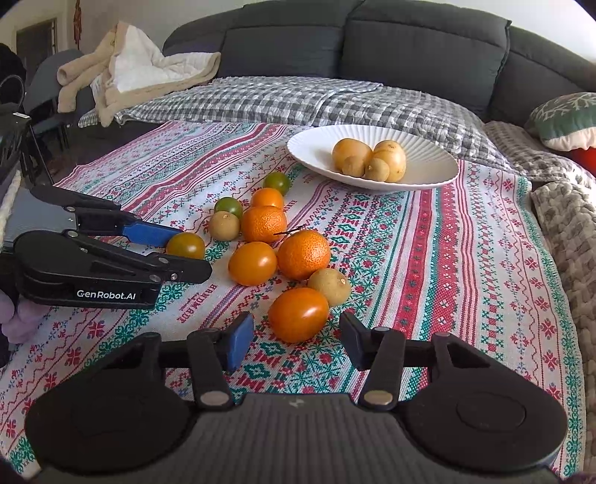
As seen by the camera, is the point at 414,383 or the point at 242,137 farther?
the point at 242,137

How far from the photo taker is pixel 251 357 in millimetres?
150

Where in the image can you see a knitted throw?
[566,223]

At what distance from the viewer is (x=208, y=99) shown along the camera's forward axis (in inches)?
22.78

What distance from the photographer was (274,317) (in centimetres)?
15.6

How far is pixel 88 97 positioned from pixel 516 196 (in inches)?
66.58

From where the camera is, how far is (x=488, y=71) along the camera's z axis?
0.572 m

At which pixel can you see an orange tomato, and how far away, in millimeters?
(298, 315), 150 millimeters

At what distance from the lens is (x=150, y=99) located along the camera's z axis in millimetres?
853

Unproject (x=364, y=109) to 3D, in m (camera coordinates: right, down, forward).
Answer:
(0.126, -0.264, 0.449)

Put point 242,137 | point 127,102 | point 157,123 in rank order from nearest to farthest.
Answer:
point 242,137 → point 157,123 → point 127,102

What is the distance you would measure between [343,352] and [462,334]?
8.5cm

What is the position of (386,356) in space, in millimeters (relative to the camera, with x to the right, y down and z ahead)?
(27, 31, 77)

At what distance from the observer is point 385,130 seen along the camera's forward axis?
0.379 meters

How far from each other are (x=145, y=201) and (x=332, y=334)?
26.5 centimetres

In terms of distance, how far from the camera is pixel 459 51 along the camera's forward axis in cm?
59.0

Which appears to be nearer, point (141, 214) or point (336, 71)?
point (141, 214)

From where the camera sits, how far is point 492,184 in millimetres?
312

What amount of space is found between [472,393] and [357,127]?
40.8 cm
